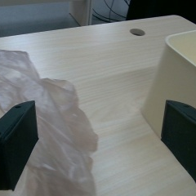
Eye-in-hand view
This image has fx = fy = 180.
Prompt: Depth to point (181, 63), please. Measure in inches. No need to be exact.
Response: Its depth is about 9 inches.

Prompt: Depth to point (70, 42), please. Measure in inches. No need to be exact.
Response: Its depth is about 19 inches.

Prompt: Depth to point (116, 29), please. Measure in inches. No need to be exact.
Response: Its depth is about 23 inches.

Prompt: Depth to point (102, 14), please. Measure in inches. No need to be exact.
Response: Its depth is about 87 inches.

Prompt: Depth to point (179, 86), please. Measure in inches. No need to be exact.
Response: Its depth is about 9 inches.

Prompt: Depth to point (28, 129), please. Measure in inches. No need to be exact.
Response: Its depth is about 3 inches.

